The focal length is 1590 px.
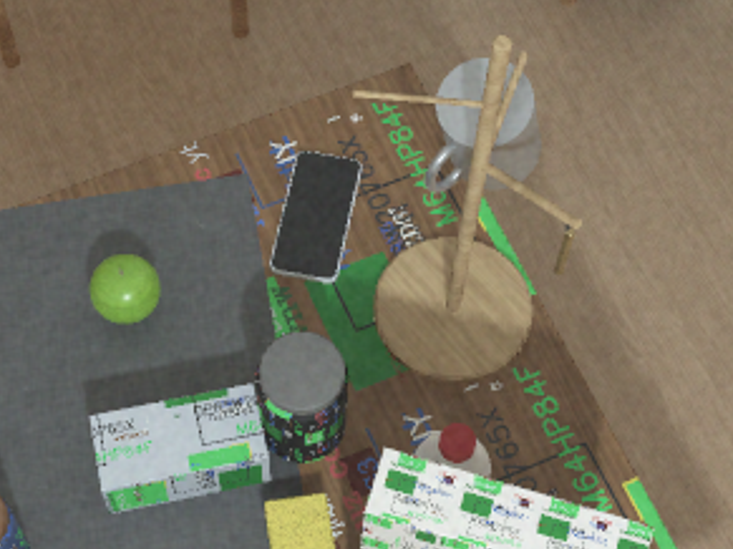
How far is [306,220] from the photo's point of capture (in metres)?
1.610

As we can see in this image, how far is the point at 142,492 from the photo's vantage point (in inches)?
56.73

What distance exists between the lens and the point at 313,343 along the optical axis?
1.412 metres

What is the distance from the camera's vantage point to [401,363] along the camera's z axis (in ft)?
5.075

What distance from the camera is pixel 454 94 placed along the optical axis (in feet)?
4.514

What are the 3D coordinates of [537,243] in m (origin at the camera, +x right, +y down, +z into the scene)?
(0.263, -0.048, 2.466)

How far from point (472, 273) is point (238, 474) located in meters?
0.316

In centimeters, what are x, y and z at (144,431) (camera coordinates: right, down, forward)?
(-20.2, 14.4, 144.0)

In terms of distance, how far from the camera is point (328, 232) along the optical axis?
1604mm

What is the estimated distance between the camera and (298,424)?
1.406 metres

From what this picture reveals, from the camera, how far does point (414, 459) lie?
1.207m

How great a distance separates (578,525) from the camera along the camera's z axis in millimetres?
1189

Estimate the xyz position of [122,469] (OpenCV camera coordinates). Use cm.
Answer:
(-22.1, 17.6, 142.3)
